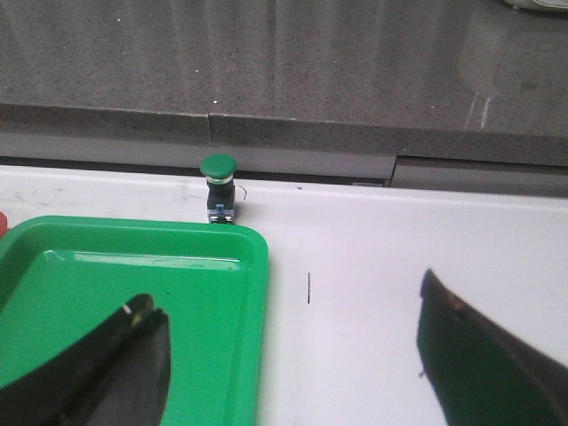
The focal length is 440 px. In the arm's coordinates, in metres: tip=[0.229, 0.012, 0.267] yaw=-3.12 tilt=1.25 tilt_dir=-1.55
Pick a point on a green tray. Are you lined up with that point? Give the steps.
Green tray: pixel (258, 257)
Where the gripper would land if it went straight down: below the picture
Error right in the picture ≈ -0.028 m
Error up in the picture ≈ 0.228 m
Picture right, in the arm's axes = (cos(yaw), sin(yaw)) = (cos(-3.12), sin(-3.12)) = (-1.000, -0.022)
Picture up, in the arm's axes = (-sin(yaw), cos(yaw)) = (0.022, -1.000)
Move = error right · picture right + error up · picture up = -0.028 · (-1.000, -0.022) + 0.228 · (0.022, -1.000) = (0.033, -0.227) m
Goal = tip + move = (0.229, 0.012) + (0.033, -0.227) = (0.262, -0.215) m
Length of the move = √(0.033² + (-0.227)²) = 0.229 m
Lined up (within 0.02 m)? 0.229 ≥ 0.02, so no
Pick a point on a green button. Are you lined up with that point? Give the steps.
Green button: pixel (219, 188)
Where the gripper would land if it went straight down: below the picture
Error right in the picture ≈ -0.071 m
Error up in the picture ≈ 0.300 m
Picture right, in the arm's axes = (cos(yaw), sin(yaw)) = (cos(-3.12), sin(-3.12)) = (-1.000, -0.022)
Picture up, in the arm's axes = (-sin(yaw), cos(yaw)) = (0.022, -1.000)
Move = error right · picture right + error up · picture up = -0.071 · (-1.000, -0.022) + 0.300 · (0.022, -1.000) = (0.078, -0.298) m
Goal = tip + move = (0.229, 0.012) + (0.078, -0.298) = (0.307, -0.286) m
Length of the move = √(0.078² + (-0.298)²) = 0.308 m
Lined up (within 0.02 m)? 0.308 ≥ 0.02, so no
